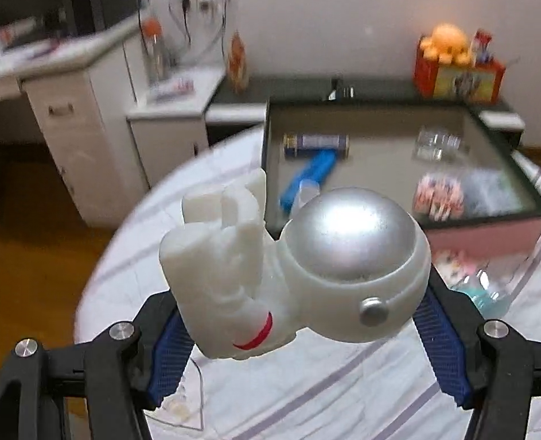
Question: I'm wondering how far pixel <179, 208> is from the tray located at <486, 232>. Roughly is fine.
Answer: My estimate is 31 cm.

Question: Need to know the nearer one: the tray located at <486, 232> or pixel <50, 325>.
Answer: The tray located at <486, 232> is nearer.

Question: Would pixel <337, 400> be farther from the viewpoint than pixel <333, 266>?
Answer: yep

